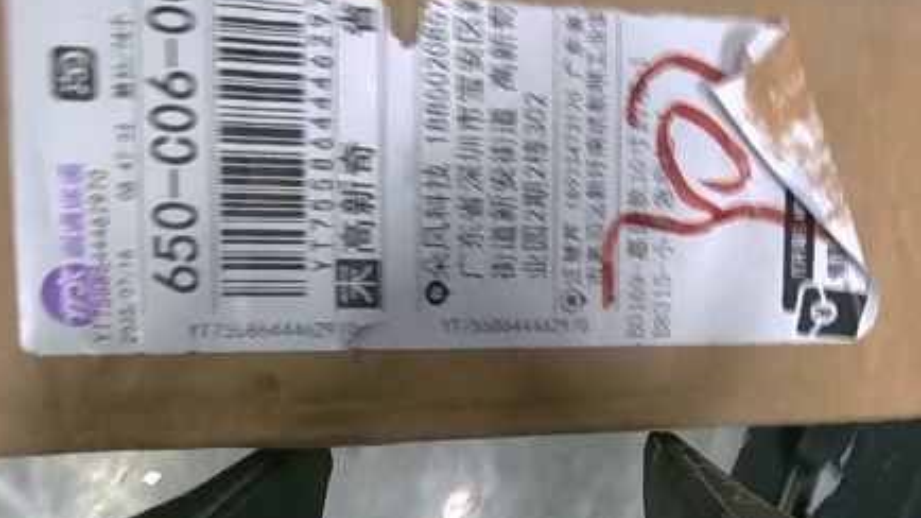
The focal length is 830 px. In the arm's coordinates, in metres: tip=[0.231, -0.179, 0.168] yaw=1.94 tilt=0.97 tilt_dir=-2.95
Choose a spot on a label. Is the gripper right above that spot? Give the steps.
Label: pixel (251, 175)
Going straight down, the gripper lands at: (482, 450)
Offset right in the image ≈ -0.039 m
Offset up in the image ≈ 0.038 m
Image right, in the arm's axes = (cos(yaw), sin(yaw)) = (cos(1.94), sin(1.94)) = (-0.361, 0.933)
Image up, in the arm's axes = (-sin(yaw), cos(yaw)) = (-0.933, -0.361)
Move = offset right · image right + offset up · image up = -0.039 · (-0.361, 0.933) + 0.038 · (-0.933, -0.361) = (-0.021, -0.050) m
New position = tip + move = (0.231, -0.179) + (-0.021, -0.050) = (0.210, -0.229) m
Distance to move = √((-0.021)² + (-0.050)²) = 0.054 m
Lined up (within 0.02 m)? 0.054 ≥ 0.02, so no
